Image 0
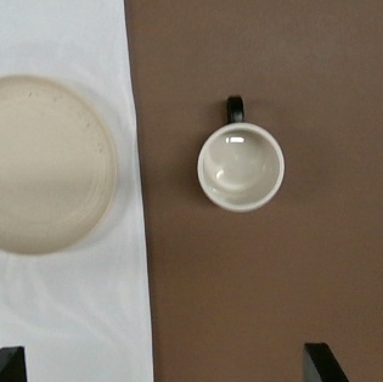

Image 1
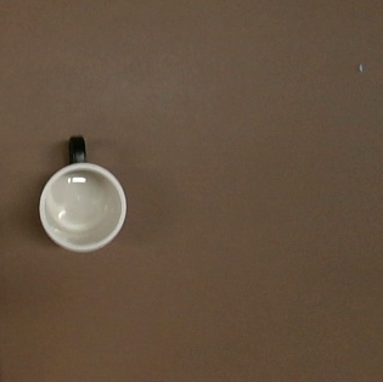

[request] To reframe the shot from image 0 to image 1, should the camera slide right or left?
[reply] right
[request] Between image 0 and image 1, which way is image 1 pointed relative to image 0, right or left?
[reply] right
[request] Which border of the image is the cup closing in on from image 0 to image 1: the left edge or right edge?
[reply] left edge
